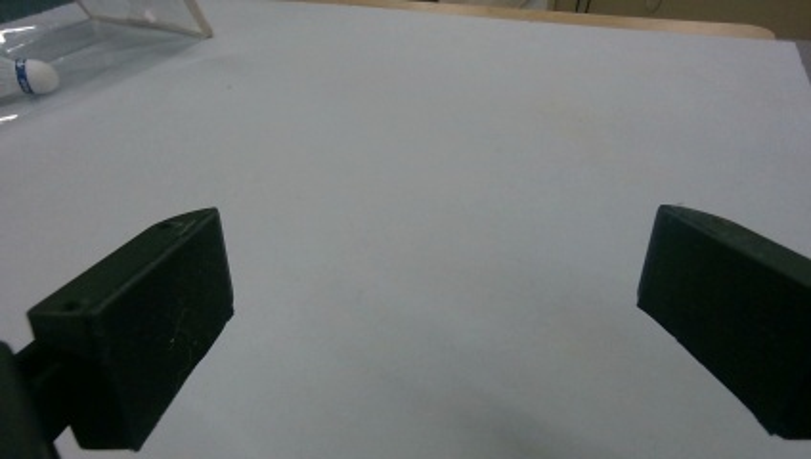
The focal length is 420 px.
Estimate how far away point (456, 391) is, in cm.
13.7
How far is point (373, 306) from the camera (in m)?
0.17
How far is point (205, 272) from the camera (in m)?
0.08
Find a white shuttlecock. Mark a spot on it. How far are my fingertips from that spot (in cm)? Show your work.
Where the fingertips would meet: at (437, 253), depth ≈ 11.2 cm
White shuttlecock: at (29, 77), depth ≈ 32.6 cm
Forward = object depth − fingertip depth = 32.6 − 11.2 = 21.4 cm
Right of the fingertips ≈ -30.4 cm
Down from the fingertips ≈ -12.6 cm
Total distance = √(forward² + right² + down²) = √(21.4² + (-30.4)² + (-12.6)²) = 39.3 cm
